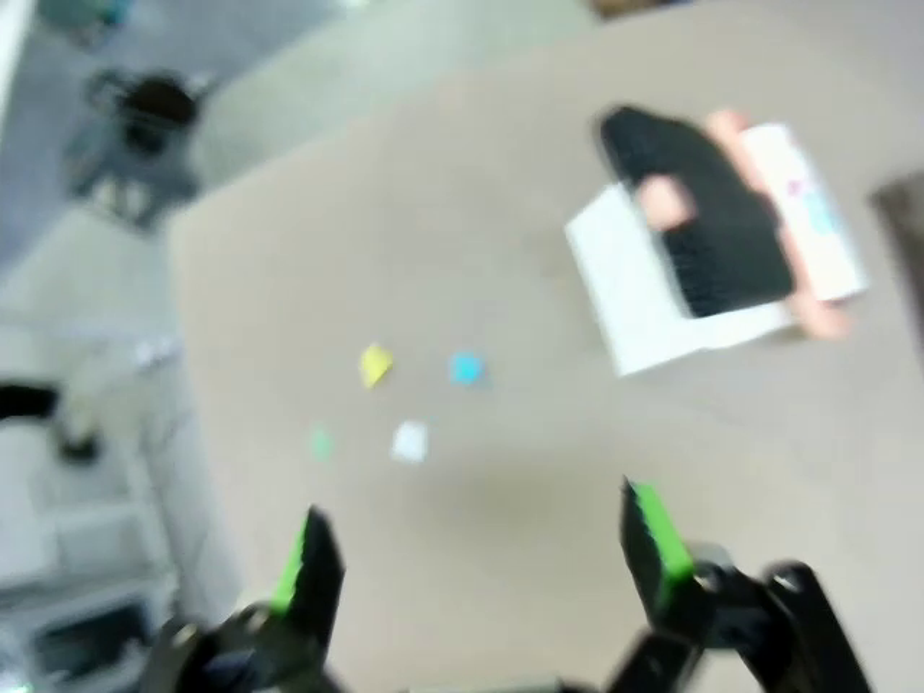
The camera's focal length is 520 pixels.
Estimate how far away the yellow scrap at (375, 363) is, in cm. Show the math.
Real span ≈ 2.7 cm
Endpoints: (361, 377), (388, 351)
Apparent span = sqrt((388 - 361)^2 + (377 - 351)^2) = 37 px
Depth = focal length * real span / apparent span = 520 * 2.7 / 37 = 37.9 cm
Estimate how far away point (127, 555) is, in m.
1.453
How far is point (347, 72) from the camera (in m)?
1.328
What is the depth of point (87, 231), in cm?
156.8
